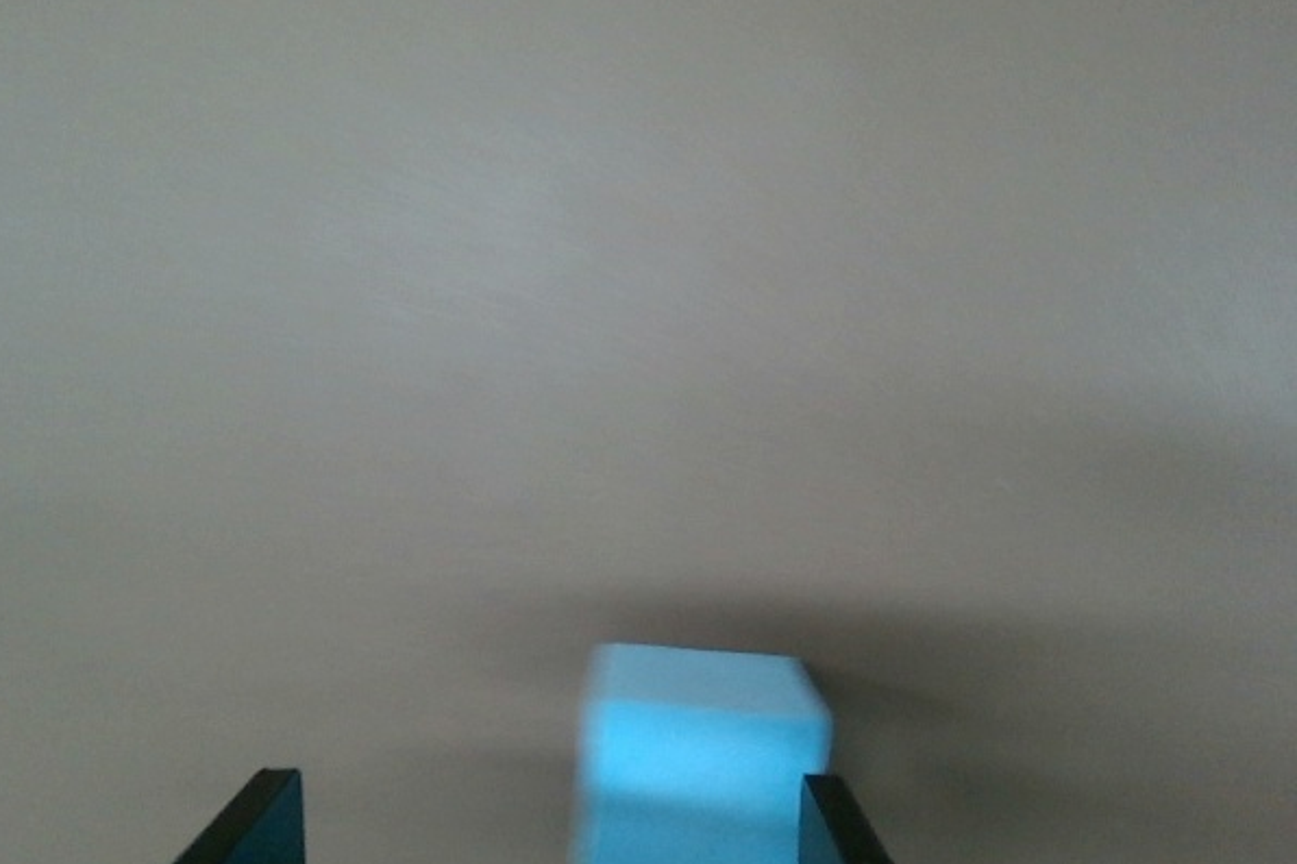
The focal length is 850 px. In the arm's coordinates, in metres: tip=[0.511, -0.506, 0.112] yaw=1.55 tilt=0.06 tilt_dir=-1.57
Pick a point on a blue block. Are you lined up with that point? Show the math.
Blue block: pixel (699, 738)
Going straight down, the gripper lands at: (596, 634)
Offset right in the image ≈ 0.029 m
Offset up in the image ≈ 0.001 m
Image right, in the arm's axes = (cos(yaw), sin(yaw)) = (cos(1.55), sin(1.55)) = (0.021, 1.000)
Image up, in the arm's axes = (-sin(yaw), cos(yaw)) = (-1.000, 0.021)
Move = offset right × image right + offset up × image up = 0.029 × (0.021, 1.000) + 0.001 × (-1.000, 0.021) = (0.000, 0.029) m
Target = tip + move = (0.511, -0.506) + (0.000, 0.029) = (0.511, -0.477) m
Distance to move = √(0.000² + 0.029²) = 0.029 m
Lined up (within 0.02 m)? 0.029 ≥ 0.02, so no
